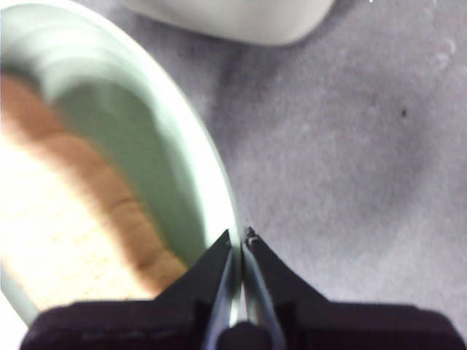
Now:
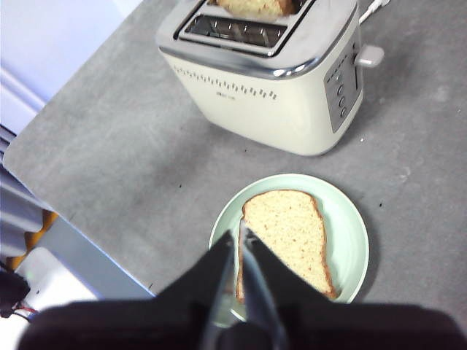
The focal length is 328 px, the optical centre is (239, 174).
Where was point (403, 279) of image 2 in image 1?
[441, 232]
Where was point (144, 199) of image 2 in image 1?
hidden
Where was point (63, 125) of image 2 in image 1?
out of view
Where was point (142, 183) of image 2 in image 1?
hidden
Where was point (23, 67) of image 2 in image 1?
out of view
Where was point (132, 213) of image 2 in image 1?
hidden
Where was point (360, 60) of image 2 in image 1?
out of view
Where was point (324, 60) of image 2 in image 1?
out of view
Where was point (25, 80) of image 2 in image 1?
out of view
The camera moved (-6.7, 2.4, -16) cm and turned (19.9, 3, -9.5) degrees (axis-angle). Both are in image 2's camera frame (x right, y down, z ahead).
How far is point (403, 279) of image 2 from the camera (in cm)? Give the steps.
In image 1: (441, 232)
Lens distortion: small
Corrected for the turn = (441, 232) rotated by (-19.9, -3, 9.5) degrees = (423, 396)
Disparity in y = 396 - 279 = 117 px
Pixels from centre = 396 - 174 = 222 px
Depth = (focal length × move down - pixels from centre × move ahead) / disparity = (328 × 2.4 - 222 × (-16)) / 117 = (787.2 - (-3552)) / 117 = 4339.2 / 117 = 37.1 cm
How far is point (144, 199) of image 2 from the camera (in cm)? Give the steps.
In image 1: hidden, so can't triangulate
Depth by eye ≈ 55.7 cm
